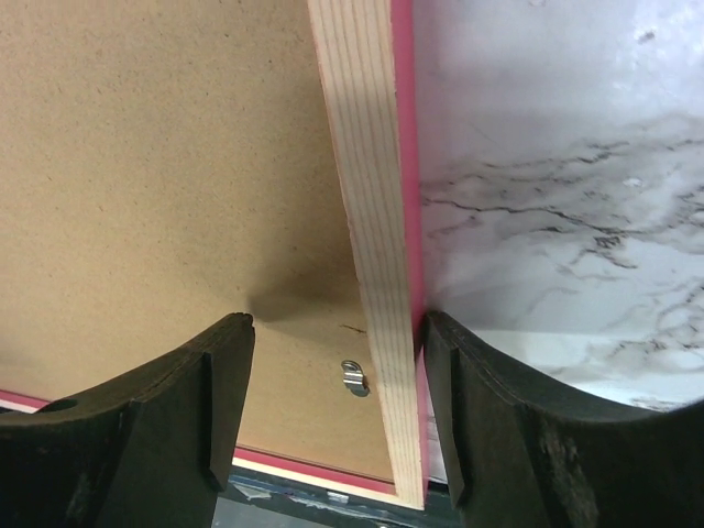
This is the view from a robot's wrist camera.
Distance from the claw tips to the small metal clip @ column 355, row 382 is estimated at 4 cm.
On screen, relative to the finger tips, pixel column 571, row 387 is lower.
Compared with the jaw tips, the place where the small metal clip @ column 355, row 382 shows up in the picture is lower.
